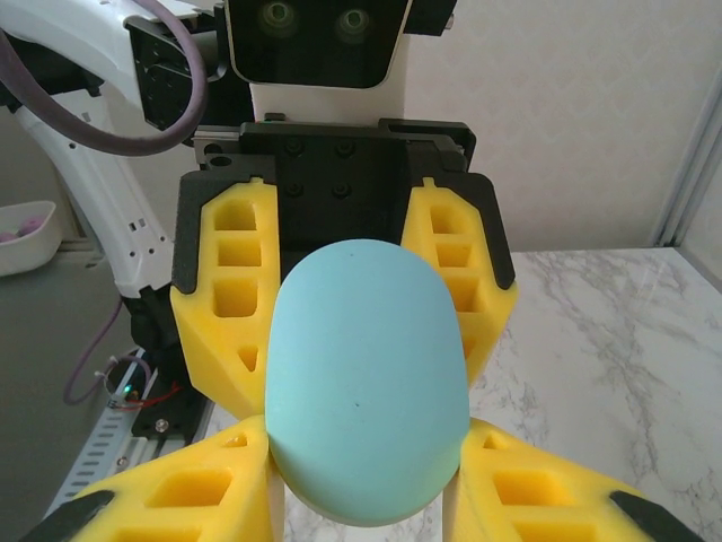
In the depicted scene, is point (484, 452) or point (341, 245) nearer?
point (484, 452)

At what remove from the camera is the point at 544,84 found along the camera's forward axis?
653mm

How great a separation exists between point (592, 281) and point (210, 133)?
0.68m

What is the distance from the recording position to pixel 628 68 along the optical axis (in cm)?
64.1

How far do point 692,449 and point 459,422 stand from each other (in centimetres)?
51.0

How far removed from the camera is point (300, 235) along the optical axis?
0.16m

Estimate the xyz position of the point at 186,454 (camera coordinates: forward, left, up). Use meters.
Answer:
(0.075, 0.029, -0.030)

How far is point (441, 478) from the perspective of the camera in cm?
7.8

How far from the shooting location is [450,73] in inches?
25.29

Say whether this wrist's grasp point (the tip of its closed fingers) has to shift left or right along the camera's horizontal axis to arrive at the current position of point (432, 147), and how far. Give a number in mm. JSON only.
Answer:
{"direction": "right", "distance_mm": 22}

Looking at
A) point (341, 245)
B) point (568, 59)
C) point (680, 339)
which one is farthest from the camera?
point (568, 59)

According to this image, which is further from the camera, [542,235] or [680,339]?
[542,235]

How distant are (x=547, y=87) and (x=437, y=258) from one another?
65.4 centimetres

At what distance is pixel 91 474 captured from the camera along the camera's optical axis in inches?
17.93

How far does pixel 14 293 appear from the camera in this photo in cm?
71.5

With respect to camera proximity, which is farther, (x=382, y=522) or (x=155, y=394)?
(x=155, y=394)

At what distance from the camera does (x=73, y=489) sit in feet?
1.46

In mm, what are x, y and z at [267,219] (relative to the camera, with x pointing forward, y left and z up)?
(118, 25, 15)

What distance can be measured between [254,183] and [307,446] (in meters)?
0.07

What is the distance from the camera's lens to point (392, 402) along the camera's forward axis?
3.31 inches

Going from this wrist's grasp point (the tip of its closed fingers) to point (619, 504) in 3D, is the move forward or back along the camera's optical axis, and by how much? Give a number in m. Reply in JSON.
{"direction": "back", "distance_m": 0.033}

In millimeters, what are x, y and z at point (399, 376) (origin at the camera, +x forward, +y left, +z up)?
(86, -8, -20)

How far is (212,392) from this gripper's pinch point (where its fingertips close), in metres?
0.04

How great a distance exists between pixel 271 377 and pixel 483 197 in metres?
0.08

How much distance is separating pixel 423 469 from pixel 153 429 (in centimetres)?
49.0

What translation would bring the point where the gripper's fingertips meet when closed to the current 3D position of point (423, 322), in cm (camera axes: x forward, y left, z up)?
(0.0, -1.3, 2.5)

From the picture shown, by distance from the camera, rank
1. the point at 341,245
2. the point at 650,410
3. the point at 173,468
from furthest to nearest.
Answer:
1. the point at 650,410
2. the point at 341,245
3. the point at 173,468
